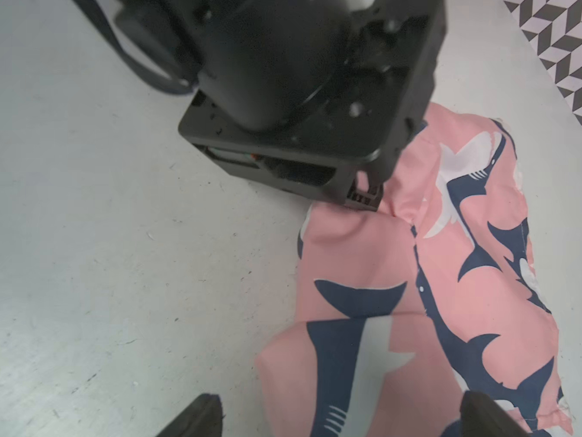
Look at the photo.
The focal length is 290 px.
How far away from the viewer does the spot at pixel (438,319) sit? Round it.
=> Roughly 7 in.
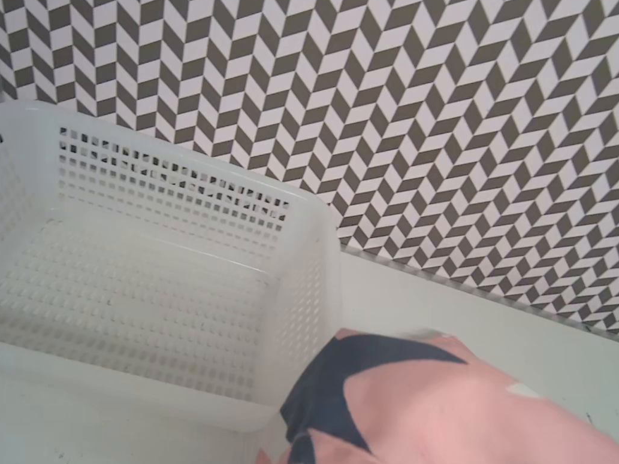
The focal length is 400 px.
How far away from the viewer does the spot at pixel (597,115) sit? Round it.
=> Roughly 20 in.
